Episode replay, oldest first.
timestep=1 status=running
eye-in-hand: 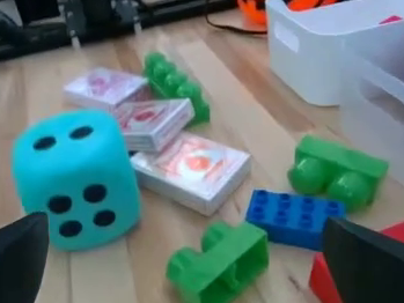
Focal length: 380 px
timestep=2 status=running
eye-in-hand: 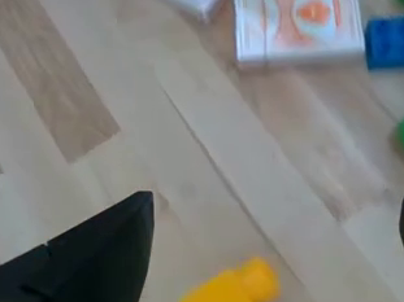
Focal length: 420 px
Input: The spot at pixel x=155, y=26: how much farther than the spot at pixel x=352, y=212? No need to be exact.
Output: Approx. 6 centimeters
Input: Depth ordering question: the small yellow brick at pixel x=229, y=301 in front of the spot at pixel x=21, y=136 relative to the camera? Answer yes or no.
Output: Yes
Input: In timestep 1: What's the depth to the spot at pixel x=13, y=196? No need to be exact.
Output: Approx. 33 centimeters
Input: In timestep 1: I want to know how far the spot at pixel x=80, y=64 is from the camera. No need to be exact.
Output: Approx. 56 centimeters
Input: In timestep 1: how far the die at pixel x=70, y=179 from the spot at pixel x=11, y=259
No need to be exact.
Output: Approx. 17 centimeters
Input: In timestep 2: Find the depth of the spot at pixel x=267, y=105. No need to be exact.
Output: Approx. 31 centimeters
